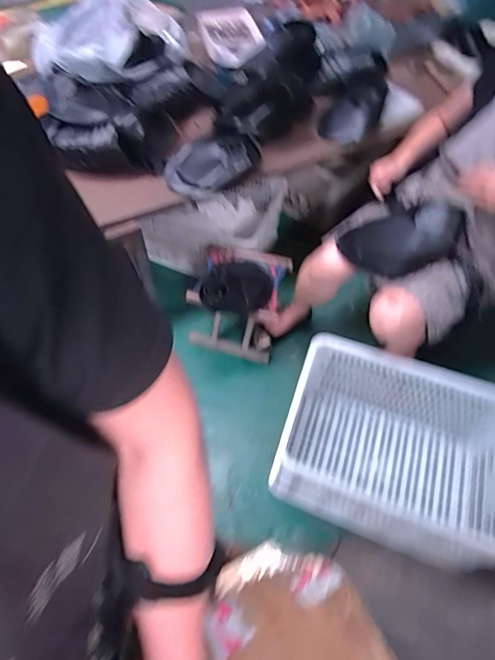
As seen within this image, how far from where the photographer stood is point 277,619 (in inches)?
20.47

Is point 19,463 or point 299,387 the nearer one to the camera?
point 19,463

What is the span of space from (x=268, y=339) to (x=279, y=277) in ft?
0.75

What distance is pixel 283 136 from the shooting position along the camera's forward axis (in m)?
1.25

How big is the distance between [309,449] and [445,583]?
0.44m

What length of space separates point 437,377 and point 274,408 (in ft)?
1.53

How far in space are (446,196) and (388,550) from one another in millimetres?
888

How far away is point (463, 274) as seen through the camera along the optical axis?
110.2 cm

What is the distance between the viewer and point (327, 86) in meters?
1.36

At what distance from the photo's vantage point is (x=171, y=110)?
1.25m

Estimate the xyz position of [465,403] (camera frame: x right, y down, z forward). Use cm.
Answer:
(52.3, 17.1, 115.5)

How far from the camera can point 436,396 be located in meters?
1.19

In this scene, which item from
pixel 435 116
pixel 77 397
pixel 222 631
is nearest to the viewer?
pixel 77 397

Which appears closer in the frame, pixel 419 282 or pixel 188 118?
pixel 419 282

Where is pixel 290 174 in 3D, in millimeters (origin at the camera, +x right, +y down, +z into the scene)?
(154, -594, 1634)

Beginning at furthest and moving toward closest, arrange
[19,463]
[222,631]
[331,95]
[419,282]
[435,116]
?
1. [331,95]
2. [435,116]
3. [419,282]
4. [222,631]
5. [19,463]

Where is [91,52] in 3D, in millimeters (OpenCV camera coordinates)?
(-427, -762, 1098)

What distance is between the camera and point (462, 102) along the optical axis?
3.749 ft

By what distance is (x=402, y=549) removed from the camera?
1178 mm

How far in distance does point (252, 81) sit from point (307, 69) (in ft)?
0.53

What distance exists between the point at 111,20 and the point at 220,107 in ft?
1.38

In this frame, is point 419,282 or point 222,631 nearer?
point 222,631

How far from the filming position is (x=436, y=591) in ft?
3.84
